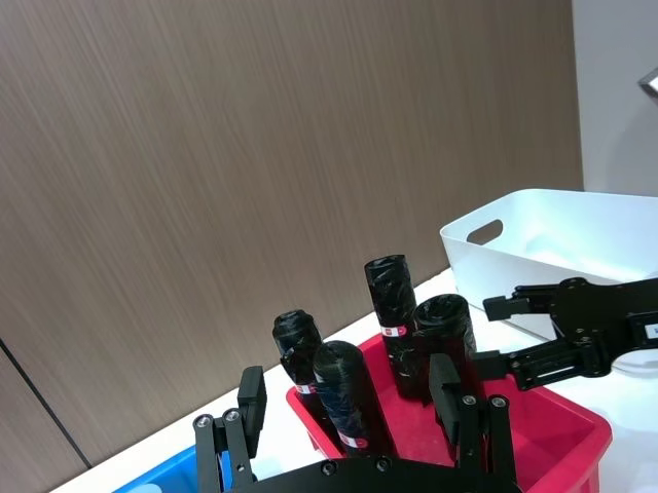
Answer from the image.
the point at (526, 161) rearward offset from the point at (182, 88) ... 278 millimetres
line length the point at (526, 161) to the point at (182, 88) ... 619 millimetres
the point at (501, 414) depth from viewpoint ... 152 millimetres
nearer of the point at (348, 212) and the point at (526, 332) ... the point at (526, 332)
